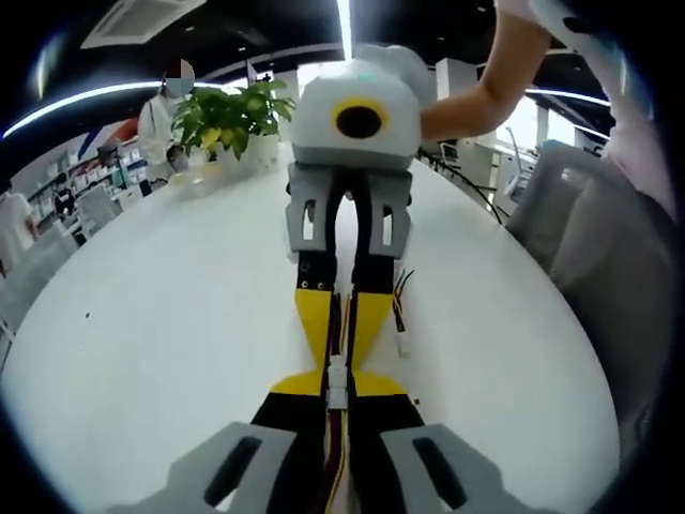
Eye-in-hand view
Operator: For this image, determine the depth of the joined connectors at [338, 381]. I need it in mm. Tell me briefly.
Robot: The joined connectors at [338, 381] sit 108 millimetres from the camera.
Operator: Relative to the camera, is pixel [224, 267] farther off than pixel [467, 326]? True or false?
Robot: true
Operator: Work out how far pixel [482, 154] is from the camera's viewpoint. I need it in mm. Tell me briefly.
Robot: In camera coordinates, pixel [482, 154] has a depth of 2589 millimetres.
Operator: does pixel [398, 177] sit further than 90 millimetres away from the lens
True or false?
Robot: true
Operator: Say which is more distant from the camera: pixel [463, 186] or pixel [344, 369]. Answer in a sentence.
Robot: Of pixel [463, 186] and pixel [344, 369], the more distant from the viewpoint is pixel [463, 186].
Operator: How far away does pixel [340, 270] sit from the point where this was shot? I need it in mm. Answer in a sentence.
Robot: In this image, the depth of pixel [340, 270] is roughly 211 millimetres.
Operator: Say how far pixel [398, 177] is from the joined connectors at [338, 381]. I need it in mm. Answer in a sentence.
Robot: In the real scene, pixel [398, 177] and the joined connectors at [338, 381] are separated by 131 millimetres, point to point.
